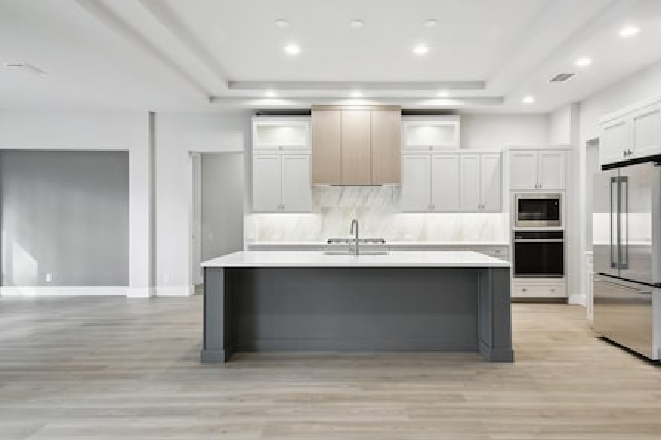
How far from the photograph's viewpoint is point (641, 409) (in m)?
2.94

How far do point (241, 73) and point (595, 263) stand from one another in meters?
4.68

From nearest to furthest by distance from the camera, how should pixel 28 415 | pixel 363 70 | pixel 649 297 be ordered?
pixel 28 415 → pixel 649 297 → pixel 363 70

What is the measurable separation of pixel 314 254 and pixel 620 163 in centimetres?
307

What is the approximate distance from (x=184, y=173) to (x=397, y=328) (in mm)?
4778

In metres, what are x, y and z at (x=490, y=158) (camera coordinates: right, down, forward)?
(2.42, -0.93, 7.10)

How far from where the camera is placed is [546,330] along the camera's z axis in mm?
5134

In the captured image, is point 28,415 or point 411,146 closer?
point 28,415

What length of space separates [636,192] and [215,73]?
15.6 feet

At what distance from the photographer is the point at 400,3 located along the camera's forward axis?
406 centimetres

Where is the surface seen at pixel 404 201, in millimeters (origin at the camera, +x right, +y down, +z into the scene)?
(1128, -278, 7180)

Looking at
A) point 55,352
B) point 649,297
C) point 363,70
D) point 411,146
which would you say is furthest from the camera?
point 411,146

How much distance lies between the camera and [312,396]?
3317 mm

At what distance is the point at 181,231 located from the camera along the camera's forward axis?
7.73 m

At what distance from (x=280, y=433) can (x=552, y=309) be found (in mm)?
4820

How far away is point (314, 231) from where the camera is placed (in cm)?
756

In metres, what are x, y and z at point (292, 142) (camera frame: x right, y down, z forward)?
(-0.58, -1.19, 7.41)

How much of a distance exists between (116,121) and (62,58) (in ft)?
8.79

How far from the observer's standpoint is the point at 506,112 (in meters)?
7.44

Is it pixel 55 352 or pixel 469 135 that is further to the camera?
pixel 469 135

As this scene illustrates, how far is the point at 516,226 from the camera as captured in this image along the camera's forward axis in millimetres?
6790

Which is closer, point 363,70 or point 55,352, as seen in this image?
point 55,352

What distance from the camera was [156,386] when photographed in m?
3.61
